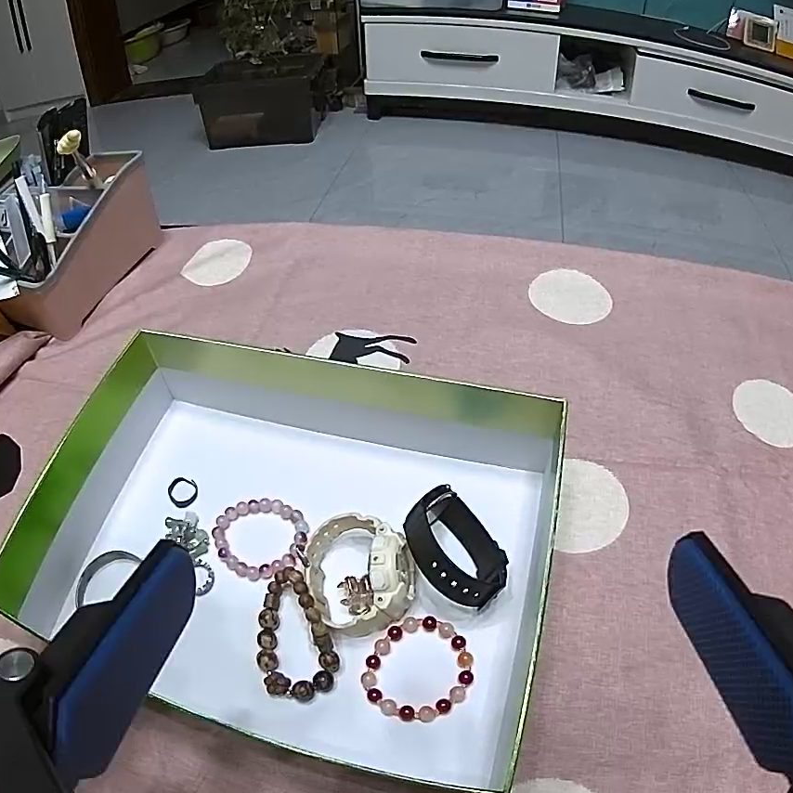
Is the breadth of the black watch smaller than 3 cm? no
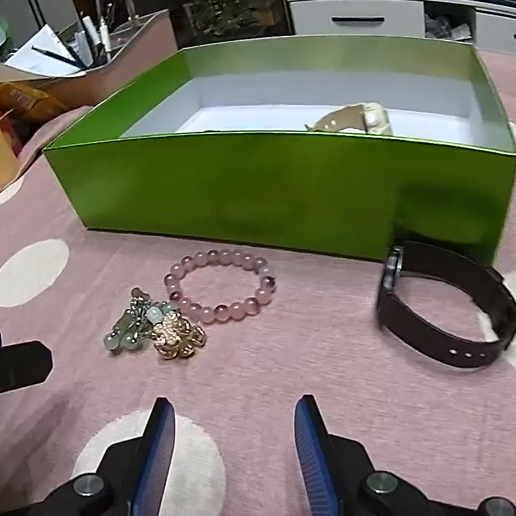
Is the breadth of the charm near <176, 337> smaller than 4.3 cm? yes
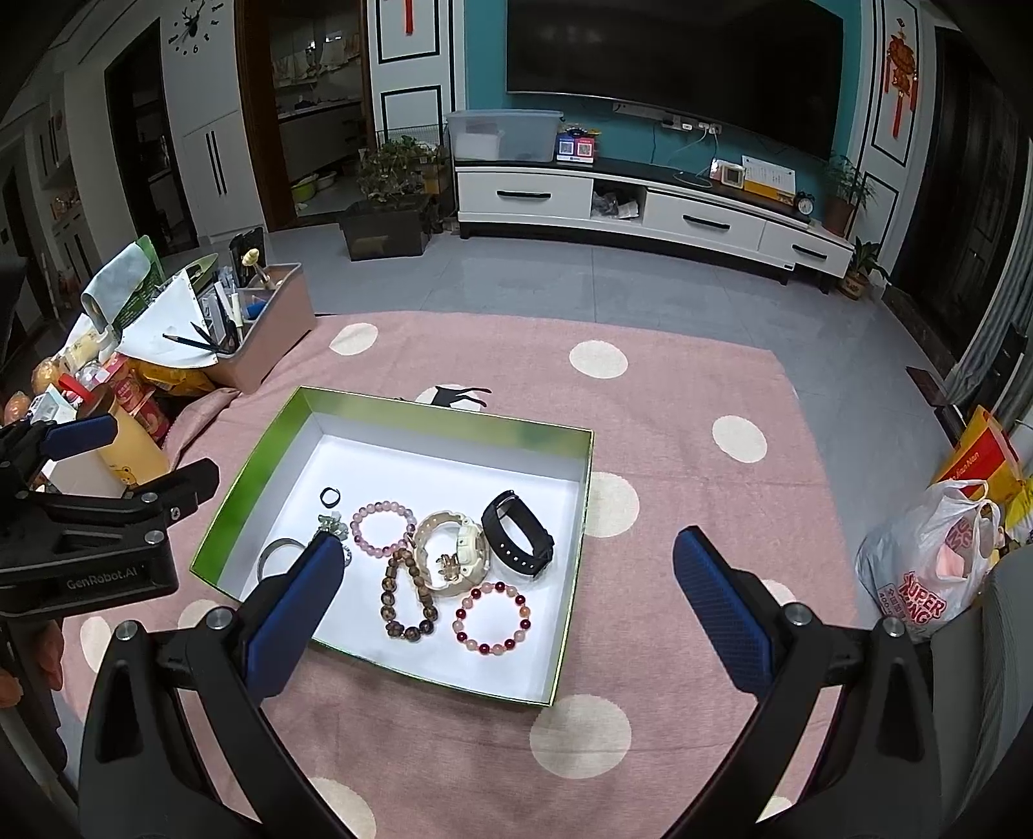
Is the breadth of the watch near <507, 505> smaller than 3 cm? no
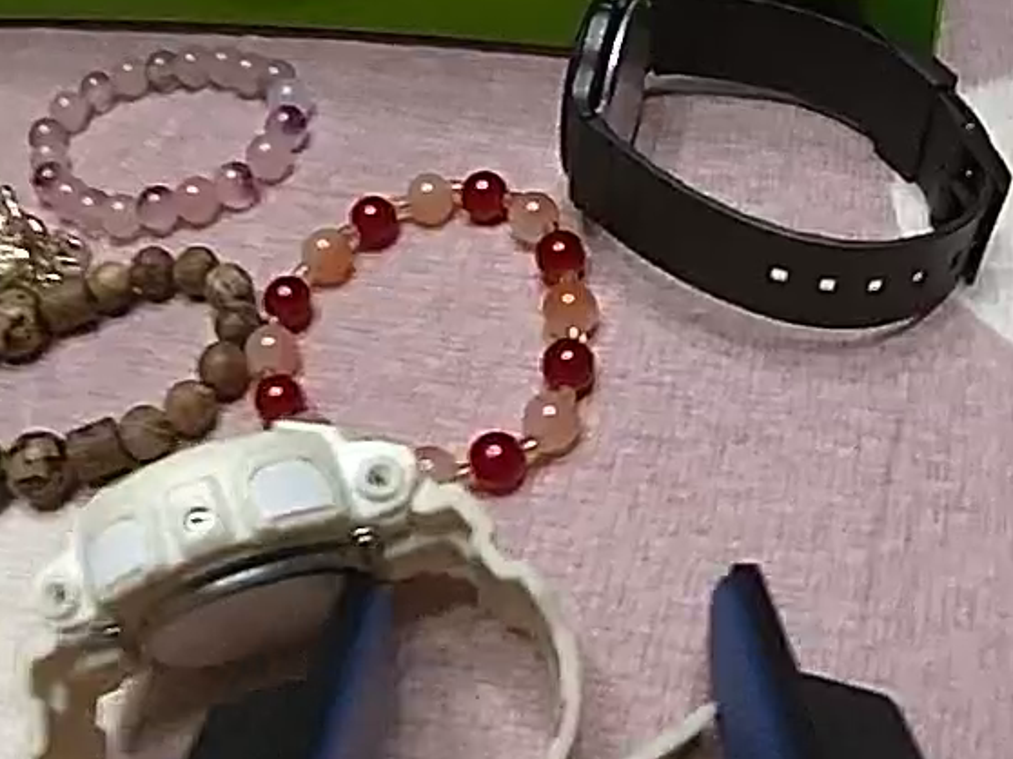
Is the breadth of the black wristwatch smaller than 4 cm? no
